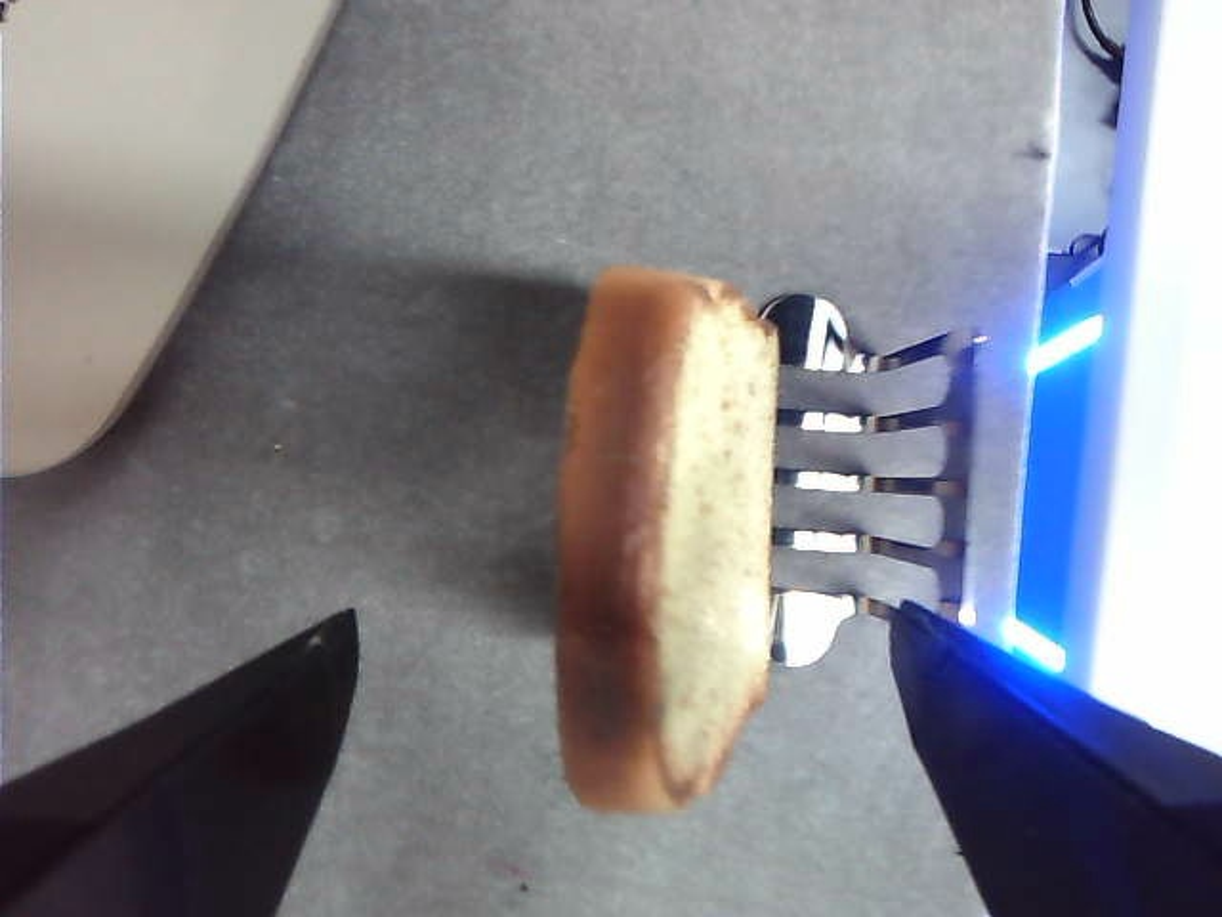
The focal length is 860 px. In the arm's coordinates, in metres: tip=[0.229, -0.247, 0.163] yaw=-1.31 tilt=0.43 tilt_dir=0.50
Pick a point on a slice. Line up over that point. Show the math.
Slice: at (659, 545)
Going straight down, the gripper lands at: (683, 579)
Error right in the picture ≈ 0.002 m
Error up in the picture ≈ 0.017 m
Picture right, in the arm's axes = (cos(yaw), sin(yaw)) = (cos(-1.31), sin(-1.31)) = (0.258, -0.966)
Picture up, in the arm's axes = (-sin(yaw), cos(yaw)) = (0.966, 0.258)
Move = error right × picture right + error up × picture up = 0.002 × (0.258, -0.966) + 0.017 × (0.966, 0.258) = (0.017, 0.002) m
New position = tip + move = (0.229, -0.247) + (0.017, 0.002) = (0.246, -0.245) m
Distance to move = √(0.017² + 0.002²) = 0.017 m
Lined up already (within 0.02 m)? 0.017 < 0.02, so yes
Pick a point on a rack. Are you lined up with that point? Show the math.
Rack: at (879, 480)
Going straight down, the gripper lands at: (683, 579)
Error right in the picture ≈ 0.062 m
Error up in the picture ≈ 0.031 m
Picture right, in the arm's axes = (cos(yaw), sin(yaw)) = (cos(-1.31), sin(-1.31)) = (0.258, -0.966)
Picture up, in the arm's axes = (-sin(yaw), cos(yaw)) = (0.966, 0.258)
Move = error right × picture right + error up × picture up = 0.062 × (0.258, -0.966) + 0.031 × (0.966, 0.258) = (0.046, -0.052) m
New position = tip + move = (0.229, -0.247) + (0.046, -0.052) = (0.275, -0.299) m
Distance to move = √(0.046² + (-0.052)²) = 0.069 m
Lined up (within 0.02 m)? 0.069 ≥ 0.02, so no
